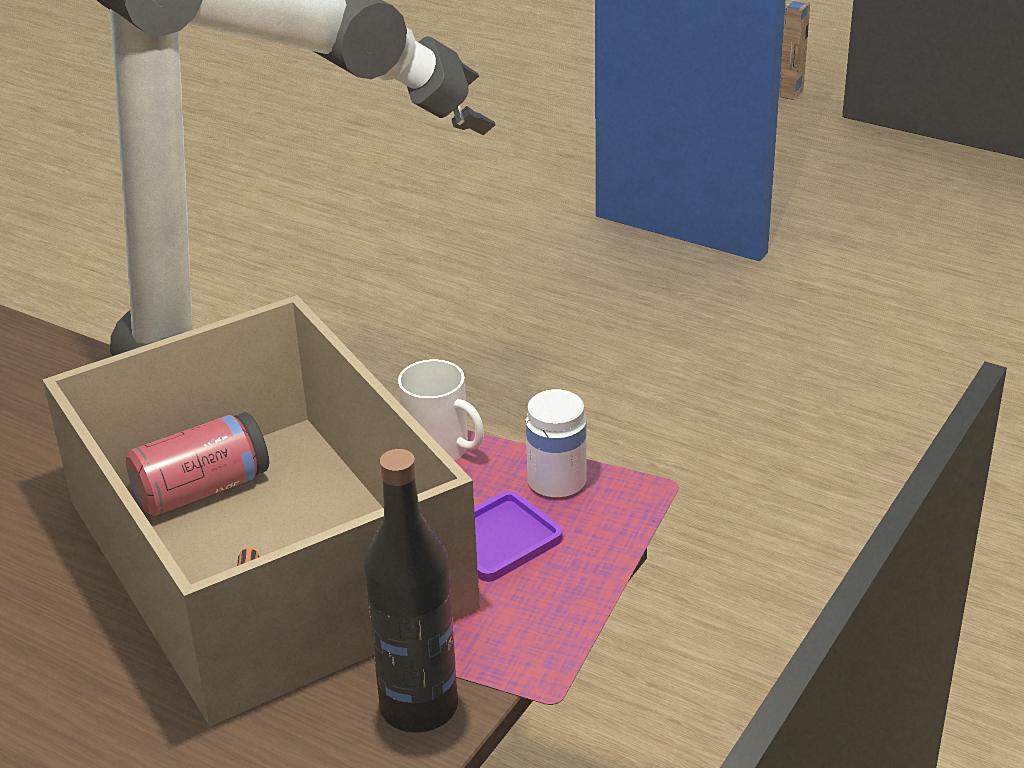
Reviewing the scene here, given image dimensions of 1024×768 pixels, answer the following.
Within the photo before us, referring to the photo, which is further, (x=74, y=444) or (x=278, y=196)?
(x=278, y=196)

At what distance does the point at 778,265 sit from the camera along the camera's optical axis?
369.1 cm

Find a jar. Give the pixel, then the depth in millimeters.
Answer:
[197,463], 1822 millimeters

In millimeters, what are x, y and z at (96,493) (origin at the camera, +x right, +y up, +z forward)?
(-429, -113, 1719)

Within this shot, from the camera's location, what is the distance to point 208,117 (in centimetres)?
436.6

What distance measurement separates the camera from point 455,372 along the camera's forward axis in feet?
6.265

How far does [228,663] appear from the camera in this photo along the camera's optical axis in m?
1.568

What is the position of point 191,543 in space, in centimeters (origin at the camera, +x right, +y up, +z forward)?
(-34.8, -17.3, 181.0)

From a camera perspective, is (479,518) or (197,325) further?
(197,325)

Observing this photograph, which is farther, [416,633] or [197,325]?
[197,325]

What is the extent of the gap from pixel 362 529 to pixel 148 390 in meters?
0.398

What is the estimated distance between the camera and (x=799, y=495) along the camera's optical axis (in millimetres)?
3047

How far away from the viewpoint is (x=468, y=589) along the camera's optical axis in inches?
66.71

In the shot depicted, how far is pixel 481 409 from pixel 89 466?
1.630m

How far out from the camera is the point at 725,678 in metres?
2.681

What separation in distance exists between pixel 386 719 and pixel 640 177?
2.336m

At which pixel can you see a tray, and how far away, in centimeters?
(511, 534), 180.6 centimeters

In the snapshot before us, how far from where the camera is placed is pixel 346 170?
4108 mm

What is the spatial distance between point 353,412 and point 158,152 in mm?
348
